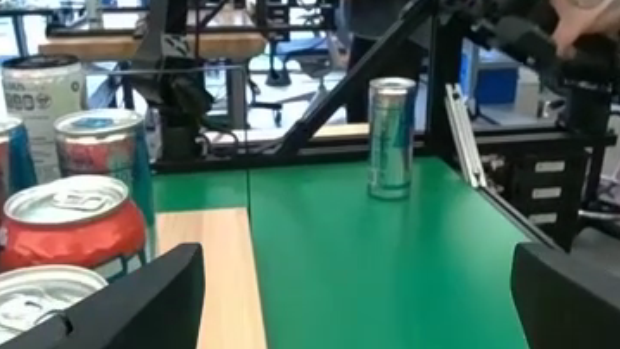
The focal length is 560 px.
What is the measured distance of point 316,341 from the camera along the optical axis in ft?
1.426

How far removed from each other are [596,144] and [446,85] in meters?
0.292

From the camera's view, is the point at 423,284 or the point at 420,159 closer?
the point at 423,284

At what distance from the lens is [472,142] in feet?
2.578

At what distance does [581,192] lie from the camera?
0.912 meters

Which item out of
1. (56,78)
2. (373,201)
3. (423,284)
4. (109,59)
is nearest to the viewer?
(56,78)

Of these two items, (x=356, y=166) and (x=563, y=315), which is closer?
(x=563, y=315)

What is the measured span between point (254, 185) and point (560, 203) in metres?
0.513

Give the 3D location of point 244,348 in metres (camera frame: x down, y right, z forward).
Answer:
(0.110, -0.042, 0.356)

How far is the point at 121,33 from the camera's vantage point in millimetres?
1978

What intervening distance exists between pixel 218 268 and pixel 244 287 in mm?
38

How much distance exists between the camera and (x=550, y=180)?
0.894m

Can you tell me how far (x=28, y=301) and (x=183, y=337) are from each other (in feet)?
0.393

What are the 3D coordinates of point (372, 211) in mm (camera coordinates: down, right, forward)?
(43, 73, 658)

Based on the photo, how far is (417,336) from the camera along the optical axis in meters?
0.439

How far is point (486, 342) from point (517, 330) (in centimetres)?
3.3

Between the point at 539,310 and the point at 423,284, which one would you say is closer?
the point at 539,310

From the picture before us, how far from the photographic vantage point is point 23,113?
402mm

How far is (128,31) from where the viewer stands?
2003 millimetres

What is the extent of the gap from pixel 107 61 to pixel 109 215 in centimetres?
173.9

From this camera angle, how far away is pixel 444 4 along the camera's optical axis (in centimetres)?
76.2

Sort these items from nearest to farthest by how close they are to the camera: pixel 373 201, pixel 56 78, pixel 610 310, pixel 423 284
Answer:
pixel 610 310
pixel 56 78
pixel 423 284
pixel 373 201

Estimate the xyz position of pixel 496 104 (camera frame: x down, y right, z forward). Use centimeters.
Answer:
(-58.3, 155.2, 465.1)
